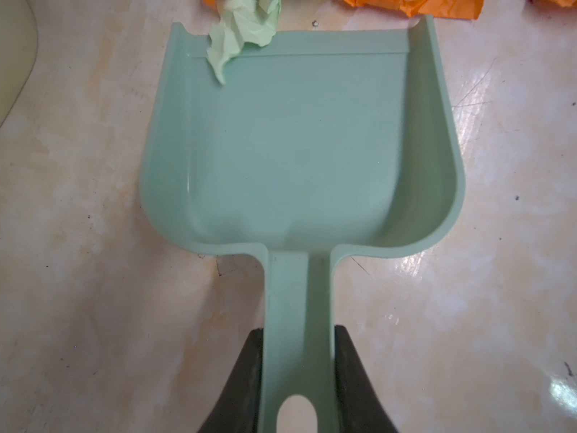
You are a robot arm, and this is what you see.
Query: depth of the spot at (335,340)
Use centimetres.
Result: It's about 8.7 cm away.
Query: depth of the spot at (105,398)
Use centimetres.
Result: It's about 15.6 cm away.
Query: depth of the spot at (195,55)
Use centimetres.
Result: It's about 14.2 cm away.
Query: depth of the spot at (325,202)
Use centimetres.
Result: It's about 13.1 cm away.
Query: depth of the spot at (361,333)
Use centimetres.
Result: It's about 14.5 cm away.
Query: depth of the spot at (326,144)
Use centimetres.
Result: It's about 13.5 cm away.
